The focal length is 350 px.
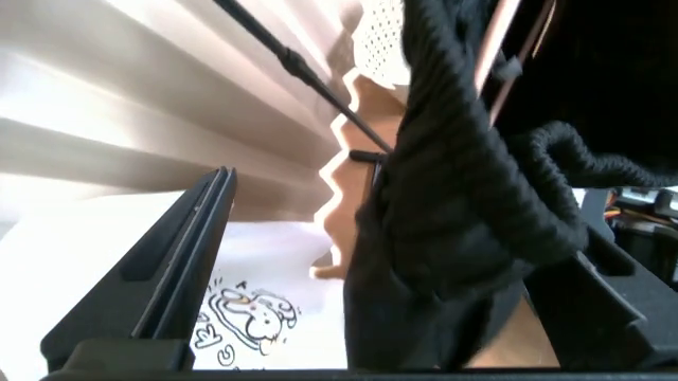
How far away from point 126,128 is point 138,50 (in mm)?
134

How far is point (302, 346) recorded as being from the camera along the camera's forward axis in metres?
0.644

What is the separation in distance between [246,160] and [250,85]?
0.183 metres

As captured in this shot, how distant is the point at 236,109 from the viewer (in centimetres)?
80.1

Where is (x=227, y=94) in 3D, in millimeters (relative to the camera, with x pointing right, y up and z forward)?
(-240, 215, 767)

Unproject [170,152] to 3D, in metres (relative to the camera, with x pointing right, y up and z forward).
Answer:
(-0.311, 0.072, 0.649)

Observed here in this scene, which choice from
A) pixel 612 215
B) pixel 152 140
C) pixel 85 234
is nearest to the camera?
pixel 85 234

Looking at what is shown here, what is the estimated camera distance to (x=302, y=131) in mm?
1063

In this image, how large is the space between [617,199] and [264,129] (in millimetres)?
950

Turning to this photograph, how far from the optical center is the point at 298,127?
1.043 m

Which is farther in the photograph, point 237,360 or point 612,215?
point 612,215

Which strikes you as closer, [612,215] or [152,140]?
[152,140]

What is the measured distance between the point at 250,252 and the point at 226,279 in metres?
0.084

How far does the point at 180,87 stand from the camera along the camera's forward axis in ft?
2.164

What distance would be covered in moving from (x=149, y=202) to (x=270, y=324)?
0.283 metres

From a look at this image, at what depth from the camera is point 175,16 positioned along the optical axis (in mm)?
619

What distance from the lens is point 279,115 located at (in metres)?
0.951

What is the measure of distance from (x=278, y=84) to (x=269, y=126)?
0.385ft

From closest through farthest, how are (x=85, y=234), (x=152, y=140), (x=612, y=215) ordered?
1. (x=85, y=234)
2. (x=152, y=140)
3. (x=612, y=215)

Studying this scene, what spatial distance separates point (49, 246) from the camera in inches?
15.03

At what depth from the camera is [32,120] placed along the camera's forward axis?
1.502 feet

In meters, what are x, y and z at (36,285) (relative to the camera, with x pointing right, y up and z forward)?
(-0.306, -0.097, 0.349)
